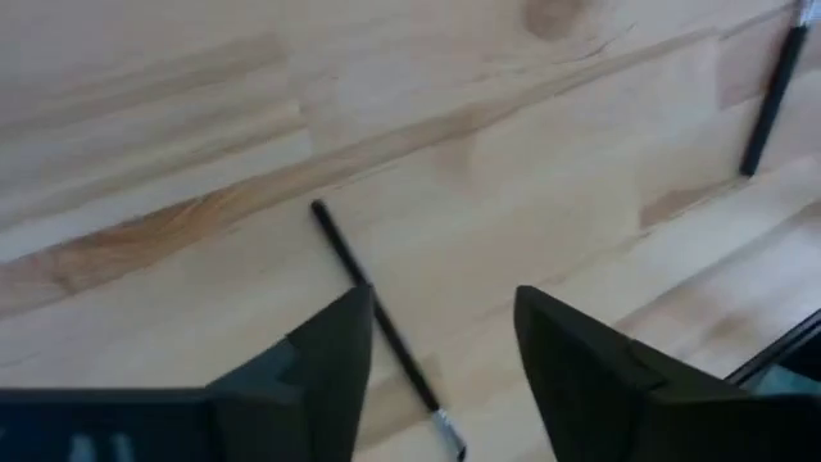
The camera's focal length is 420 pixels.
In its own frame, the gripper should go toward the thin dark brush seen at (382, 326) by 2.3 cm to the left and 3.6 cm down.
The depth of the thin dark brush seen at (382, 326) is 16.7 cm.
